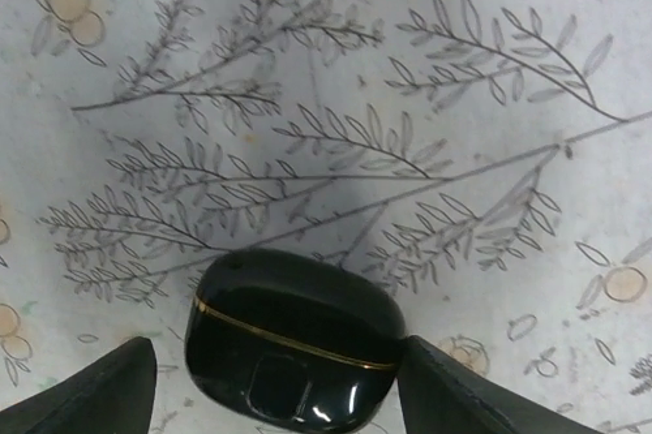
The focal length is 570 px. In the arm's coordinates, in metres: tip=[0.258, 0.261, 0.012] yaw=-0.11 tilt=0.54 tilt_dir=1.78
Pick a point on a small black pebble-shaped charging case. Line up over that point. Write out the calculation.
Small black pebble-shaped charging case: at (295, 334)
Where the gripper would land: (276, 350)
Offset right in the image ≈ 0.008 m
Offset up in the image ≈ 0.013 m
Image right, in the arm's axes = (cos(yaw), sin(yaw)) = (cos(-0.11), sin(-0.11)) = (0.994, -0.110)
Image up, in the arm's axes = (-sin(yaw), cos(yaw)) = (0.110, 0.994)
Move = offset right * image right + offset up * image up = 0.008 * (0.994, -0.110) + 0.013 * (0.110, 0.994) = (0.009, 0.012) m
New position = tip + move = (0.258, 0.261) + (0.009, 0.012) = (0.267, 0.273) m
Distance to move = sqrt(0.009^2 + 0.012^2) = 0.015 m
Already lined up (within 0.02 m)? 0.015 < 0.02, so yes
